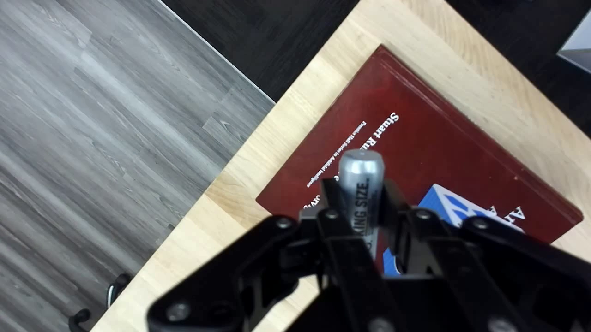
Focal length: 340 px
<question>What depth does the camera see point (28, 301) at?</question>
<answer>About 71.6 in</answer>
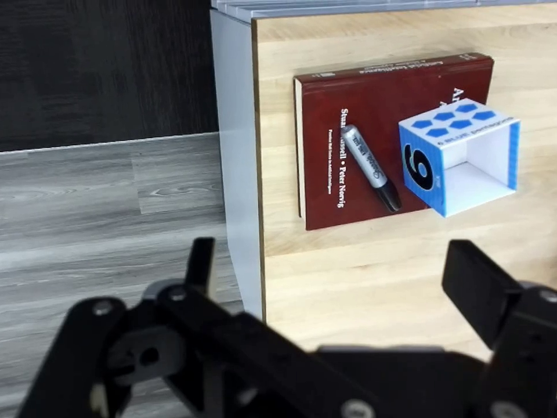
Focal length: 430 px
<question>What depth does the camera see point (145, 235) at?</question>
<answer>About 60.1 in</answer>
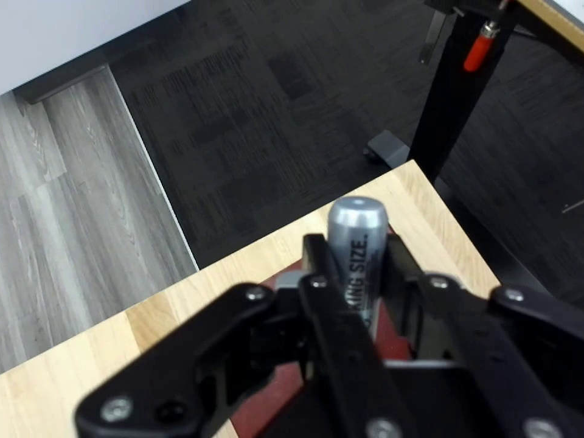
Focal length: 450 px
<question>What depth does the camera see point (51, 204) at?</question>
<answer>About 57.2 in</answer>
